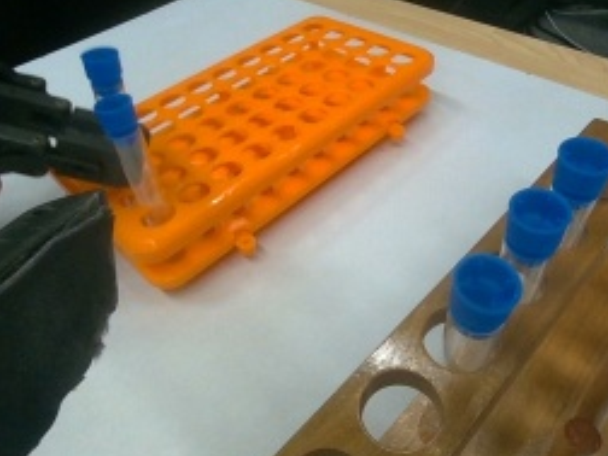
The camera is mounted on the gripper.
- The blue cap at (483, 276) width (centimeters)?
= 1.5
